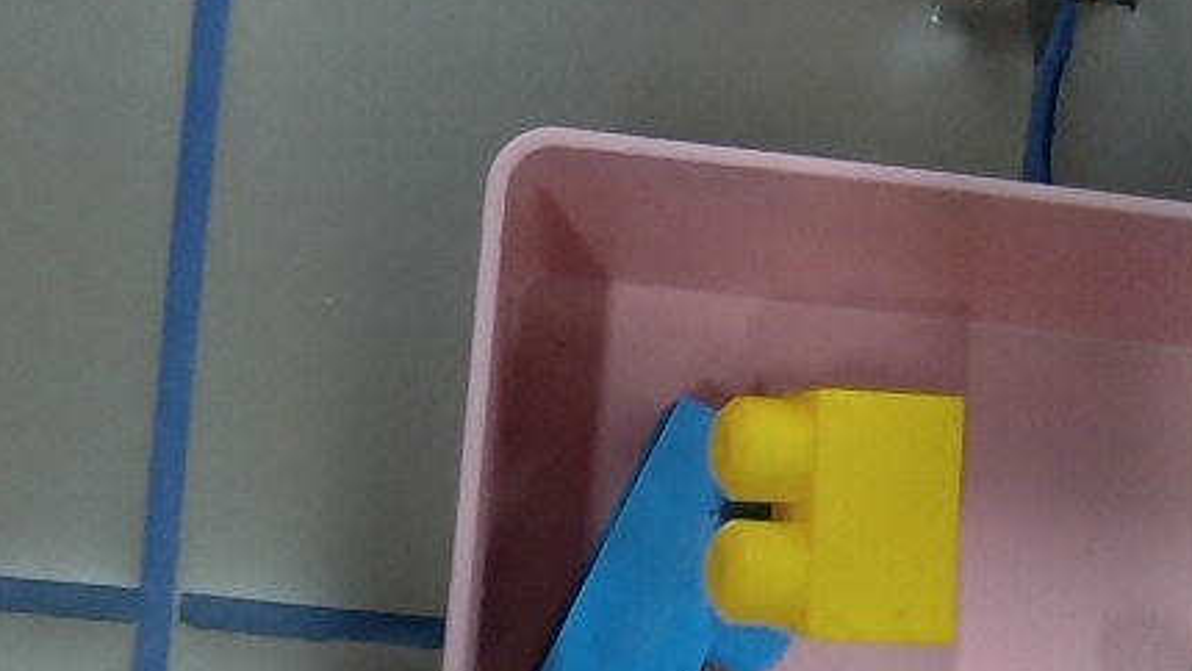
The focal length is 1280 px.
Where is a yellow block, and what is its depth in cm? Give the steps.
Pixel: (857, 469)
Edges: (829, 638), (840, 389)
Apparent size = √((840 - 829)² + (638 - 389)²) = 249 px
Real size ≈ 6.1 cm
Depth = focal length × real size / apparent size = 1280 × 6.1 / 249 = 31.4 cm
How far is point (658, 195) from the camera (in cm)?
31.0
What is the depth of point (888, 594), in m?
0.31
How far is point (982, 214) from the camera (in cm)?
29.8
